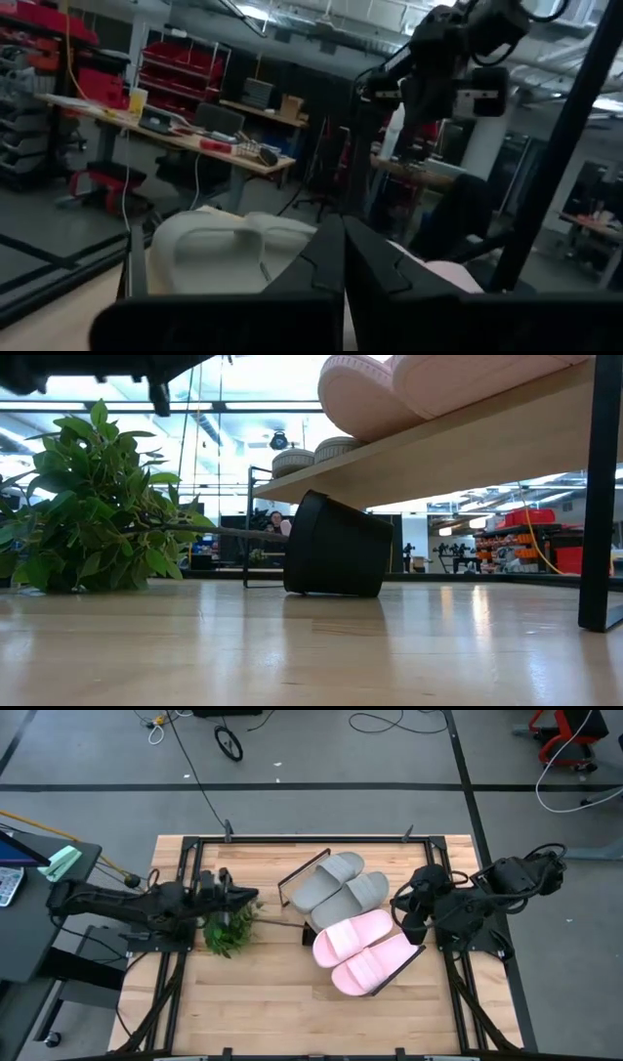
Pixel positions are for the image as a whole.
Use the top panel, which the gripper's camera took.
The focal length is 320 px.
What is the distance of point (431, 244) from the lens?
2.156 m

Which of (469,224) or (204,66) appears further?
(204,66)

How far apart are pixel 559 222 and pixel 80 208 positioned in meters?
5.583

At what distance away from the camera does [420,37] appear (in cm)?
40.7

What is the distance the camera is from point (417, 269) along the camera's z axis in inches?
2.67

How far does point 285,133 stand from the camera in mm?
4337

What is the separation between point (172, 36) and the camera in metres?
4.608

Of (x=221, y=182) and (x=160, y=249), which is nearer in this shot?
(x=160, y=249)

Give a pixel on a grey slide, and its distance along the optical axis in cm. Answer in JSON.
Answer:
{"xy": [219, 245], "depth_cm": 33.6}

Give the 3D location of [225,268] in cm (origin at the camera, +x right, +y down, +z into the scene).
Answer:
(-9.4, 9.5, 33.4)

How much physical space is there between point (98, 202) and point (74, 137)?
2.736 feet

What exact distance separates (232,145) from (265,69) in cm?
266.5

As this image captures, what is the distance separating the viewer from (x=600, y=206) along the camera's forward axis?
4030 mm

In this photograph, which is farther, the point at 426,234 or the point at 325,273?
the point at 426,234

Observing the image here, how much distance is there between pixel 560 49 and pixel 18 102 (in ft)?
17.073

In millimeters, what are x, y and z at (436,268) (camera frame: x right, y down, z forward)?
(155, 114, 397)

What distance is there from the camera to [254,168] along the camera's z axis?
2081 millimetres

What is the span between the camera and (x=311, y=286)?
0.061 m
